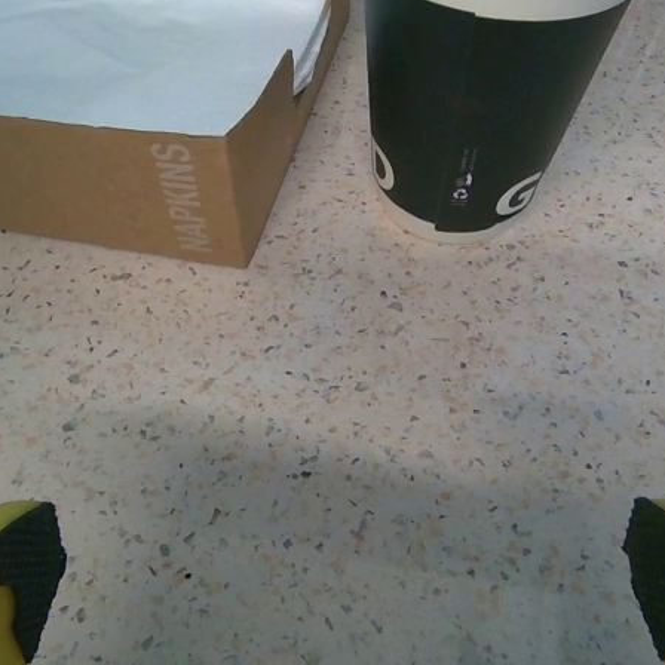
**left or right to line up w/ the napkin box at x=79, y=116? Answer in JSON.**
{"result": "left"}

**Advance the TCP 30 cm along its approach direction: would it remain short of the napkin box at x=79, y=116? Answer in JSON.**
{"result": false}

